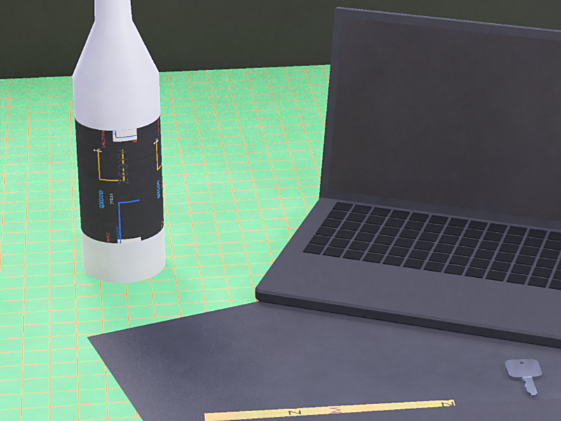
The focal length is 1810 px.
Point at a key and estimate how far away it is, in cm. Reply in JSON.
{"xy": [524, 373], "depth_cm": 148.3}
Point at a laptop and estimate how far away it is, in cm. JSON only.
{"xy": [435, 180], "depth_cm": 173.0}
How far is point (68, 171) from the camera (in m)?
1.85
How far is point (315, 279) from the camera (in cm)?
161.4
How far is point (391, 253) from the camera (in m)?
1.66
